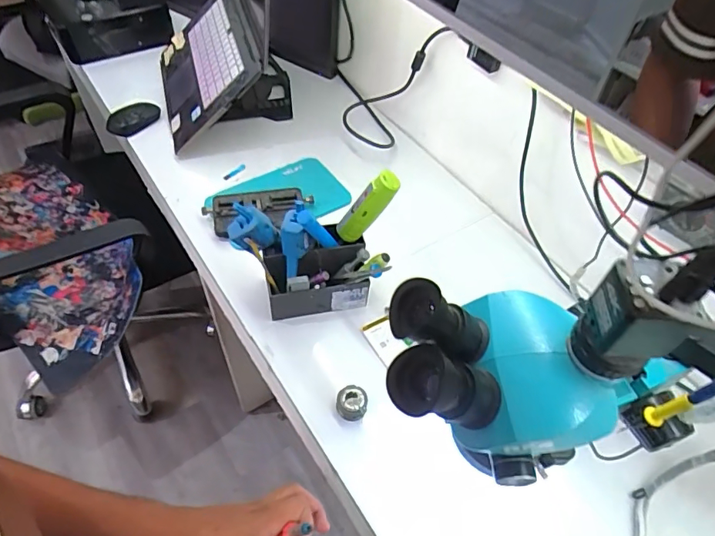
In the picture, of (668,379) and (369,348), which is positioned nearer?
(668,379)

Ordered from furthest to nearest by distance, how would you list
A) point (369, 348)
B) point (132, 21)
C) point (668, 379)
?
point (132, 21) → point (369, 348) → point (668, 379)

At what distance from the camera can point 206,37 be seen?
2.800 ft

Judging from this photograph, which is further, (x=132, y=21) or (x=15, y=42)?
(x=15, y=42)

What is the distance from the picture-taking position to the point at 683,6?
0.611 metres

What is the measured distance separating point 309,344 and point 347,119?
0.447 meters

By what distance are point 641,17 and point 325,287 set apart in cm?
193.9

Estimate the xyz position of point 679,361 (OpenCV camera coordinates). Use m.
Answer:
(0.294, 0.085, 0.439)

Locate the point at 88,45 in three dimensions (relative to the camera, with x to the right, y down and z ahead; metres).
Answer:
(-0.547, -0.453, 0.981)

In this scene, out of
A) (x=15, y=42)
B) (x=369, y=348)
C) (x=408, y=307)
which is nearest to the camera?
(x=408, y=307)

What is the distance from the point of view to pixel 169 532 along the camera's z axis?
15.98 inches

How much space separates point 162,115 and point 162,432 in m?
0.881

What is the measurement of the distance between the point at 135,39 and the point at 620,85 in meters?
1.886

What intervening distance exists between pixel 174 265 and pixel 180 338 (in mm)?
516

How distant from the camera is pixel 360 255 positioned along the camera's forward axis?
0.660m

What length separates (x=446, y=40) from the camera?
2.503 feet

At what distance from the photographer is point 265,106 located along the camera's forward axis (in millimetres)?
961

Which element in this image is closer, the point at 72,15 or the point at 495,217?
the point at 495,217

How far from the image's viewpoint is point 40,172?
111.3 cm

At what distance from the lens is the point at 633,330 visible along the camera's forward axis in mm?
288

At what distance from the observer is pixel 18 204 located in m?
1.054

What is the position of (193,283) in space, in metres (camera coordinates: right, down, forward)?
(-0.529, 0.049, 1.557)

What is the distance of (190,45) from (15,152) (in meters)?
1.275
